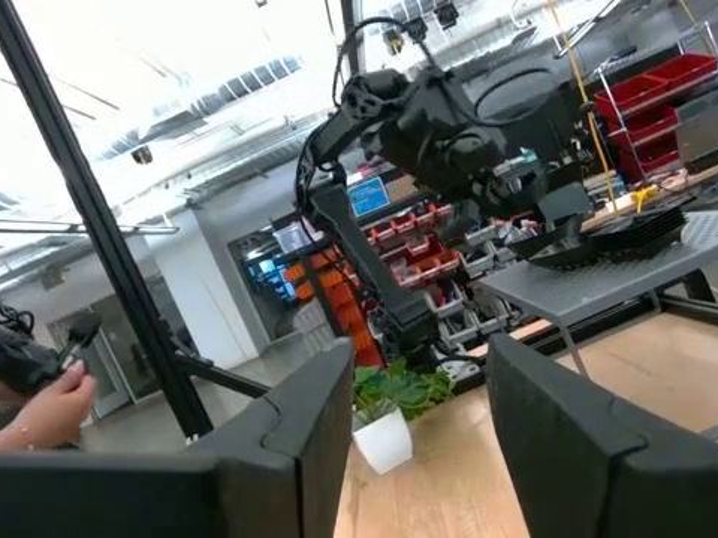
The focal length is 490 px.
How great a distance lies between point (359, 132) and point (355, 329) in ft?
6.54

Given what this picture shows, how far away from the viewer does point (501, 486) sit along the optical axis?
0.46 metres

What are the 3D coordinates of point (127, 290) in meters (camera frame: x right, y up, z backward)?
(-0.332, -0.031, -0.705)

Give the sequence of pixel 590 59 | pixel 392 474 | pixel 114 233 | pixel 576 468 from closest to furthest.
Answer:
pixel 576 468 < pixel 392 474 < pixel 114 233 < pixel 590 59

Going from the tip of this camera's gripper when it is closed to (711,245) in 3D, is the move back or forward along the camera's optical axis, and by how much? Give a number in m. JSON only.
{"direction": "forward", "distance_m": 0.279}

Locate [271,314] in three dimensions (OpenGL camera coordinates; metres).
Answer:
(-0.885, -0.464, -4.963)

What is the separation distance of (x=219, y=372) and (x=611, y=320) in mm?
589

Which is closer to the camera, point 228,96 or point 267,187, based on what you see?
point 228,96

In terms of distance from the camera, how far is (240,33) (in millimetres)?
3454

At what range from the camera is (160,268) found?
4.90m

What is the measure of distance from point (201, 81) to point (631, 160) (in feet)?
10.62

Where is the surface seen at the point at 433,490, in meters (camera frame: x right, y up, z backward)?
(0.078, -0.232, -0.503)

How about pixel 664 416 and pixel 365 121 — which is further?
pixel 365 121

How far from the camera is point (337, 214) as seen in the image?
780 millimetres

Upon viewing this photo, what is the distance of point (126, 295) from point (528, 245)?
0.56m

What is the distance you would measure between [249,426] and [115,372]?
4.80 m

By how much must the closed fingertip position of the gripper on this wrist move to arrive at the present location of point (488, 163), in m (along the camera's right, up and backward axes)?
(0.140, 0.143, -0.461)

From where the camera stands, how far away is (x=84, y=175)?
689 mm

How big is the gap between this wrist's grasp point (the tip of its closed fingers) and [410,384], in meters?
0.53

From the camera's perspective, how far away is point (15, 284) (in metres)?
4.56

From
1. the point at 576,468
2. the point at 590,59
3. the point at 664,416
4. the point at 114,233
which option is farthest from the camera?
the point at 590,59

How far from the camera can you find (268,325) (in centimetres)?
495.5

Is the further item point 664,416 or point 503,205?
point 503,205

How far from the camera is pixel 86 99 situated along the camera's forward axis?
343.1cm

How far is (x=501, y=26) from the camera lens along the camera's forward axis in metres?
4.19

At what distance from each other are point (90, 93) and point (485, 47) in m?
3.18

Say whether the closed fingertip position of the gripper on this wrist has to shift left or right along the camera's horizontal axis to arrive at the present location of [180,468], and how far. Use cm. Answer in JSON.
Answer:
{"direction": "left", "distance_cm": 2.6}
